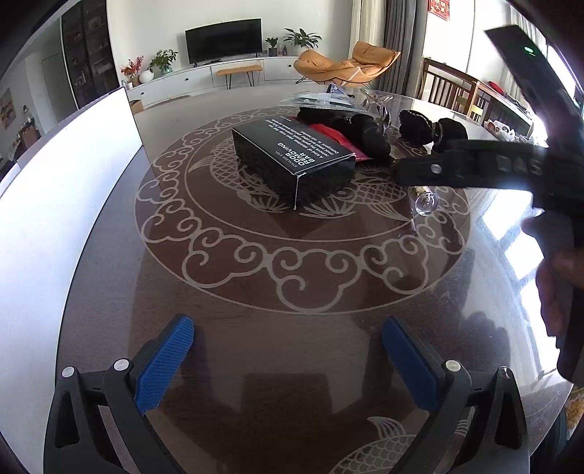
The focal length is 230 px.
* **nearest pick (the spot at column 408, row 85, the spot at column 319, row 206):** the spot at column 319, row 206
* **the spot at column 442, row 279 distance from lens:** 0.131 m
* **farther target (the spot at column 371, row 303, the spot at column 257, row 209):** the spot at column 257, row 209
